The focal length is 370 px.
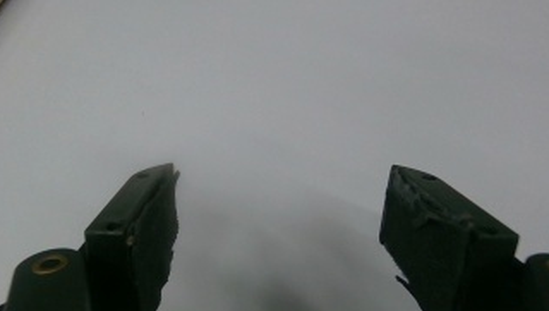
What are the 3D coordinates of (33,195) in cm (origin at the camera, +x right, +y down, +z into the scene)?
(-10.1, 1.6, 14.7)

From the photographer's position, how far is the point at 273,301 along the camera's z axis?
0.129 metres

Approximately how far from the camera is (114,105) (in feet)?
0.591

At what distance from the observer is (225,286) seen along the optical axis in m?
0.131

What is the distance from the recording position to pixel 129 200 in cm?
7.7

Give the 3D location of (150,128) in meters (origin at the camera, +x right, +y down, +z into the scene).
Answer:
(-0.059, -0.013, 0.173)

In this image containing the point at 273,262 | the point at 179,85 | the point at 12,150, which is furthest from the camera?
the point at 179,85

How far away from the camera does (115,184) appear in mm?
153

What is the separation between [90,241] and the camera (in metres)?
0.065

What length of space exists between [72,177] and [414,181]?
0.135 metres

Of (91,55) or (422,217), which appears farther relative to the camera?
(91,55)

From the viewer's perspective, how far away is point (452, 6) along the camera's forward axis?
0.256 meters

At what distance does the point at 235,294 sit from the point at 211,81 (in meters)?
0.112

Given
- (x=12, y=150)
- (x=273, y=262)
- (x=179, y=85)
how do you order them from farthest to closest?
(x=179, y=85)
(x=12, y=150)
(x=273, y=262)

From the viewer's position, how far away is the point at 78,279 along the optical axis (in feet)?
0.196

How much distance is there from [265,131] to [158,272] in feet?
0.349

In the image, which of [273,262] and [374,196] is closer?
[273,262]

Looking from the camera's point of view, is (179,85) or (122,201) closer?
(122,201)

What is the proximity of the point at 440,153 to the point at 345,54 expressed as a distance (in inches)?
3.06

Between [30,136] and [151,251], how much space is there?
0.128 m

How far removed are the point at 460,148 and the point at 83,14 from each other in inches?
8.87

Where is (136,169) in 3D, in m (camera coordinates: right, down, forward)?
(-0.060, 0.006, 0.158)

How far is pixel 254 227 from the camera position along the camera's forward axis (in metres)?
0.146
